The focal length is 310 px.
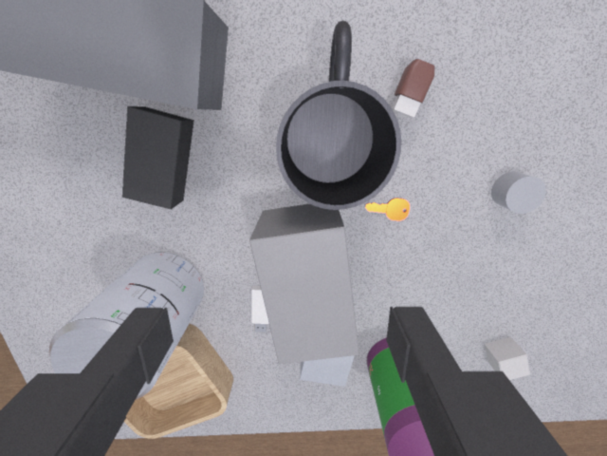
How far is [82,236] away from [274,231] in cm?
20.3

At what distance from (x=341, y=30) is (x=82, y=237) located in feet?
0.947

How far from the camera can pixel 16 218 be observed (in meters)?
0.287

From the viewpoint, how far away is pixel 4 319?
32.8 centimetres

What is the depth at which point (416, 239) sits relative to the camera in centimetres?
29.1

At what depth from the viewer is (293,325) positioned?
0.785 feet

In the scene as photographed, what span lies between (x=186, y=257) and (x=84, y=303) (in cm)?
12.6

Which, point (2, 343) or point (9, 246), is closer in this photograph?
point (9, 246)

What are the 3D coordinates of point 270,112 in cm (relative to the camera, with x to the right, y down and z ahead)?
(-2.7, -9.5, 25.2)

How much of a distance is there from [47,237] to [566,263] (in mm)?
504

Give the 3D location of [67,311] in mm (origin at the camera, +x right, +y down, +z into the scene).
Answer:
(-250, 88, 323)

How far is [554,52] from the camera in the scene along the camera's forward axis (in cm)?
23.6

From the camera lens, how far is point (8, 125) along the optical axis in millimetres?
258

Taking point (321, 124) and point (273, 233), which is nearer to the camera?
point (273, 233)

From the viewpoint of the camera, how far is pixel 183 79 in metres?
0.190

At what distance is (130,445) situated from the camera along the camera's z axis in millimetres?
1311

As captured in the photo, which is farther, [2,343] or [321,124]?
[2,343]

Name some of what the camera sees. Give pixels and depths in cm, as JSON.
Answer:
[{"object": "key", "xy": [392, 208], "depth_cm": 27.7}, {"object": "block", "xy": [156, 157], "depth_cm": 23.8}, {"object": "mug", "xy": [339, 137], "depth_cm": 25.5}, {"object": "can", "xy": [117, 301], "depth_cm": 21.7}, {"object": "plug", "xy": [258, 310], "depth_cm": 31.1}, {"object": "box", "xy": [305, 282], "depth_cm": 22.6}]
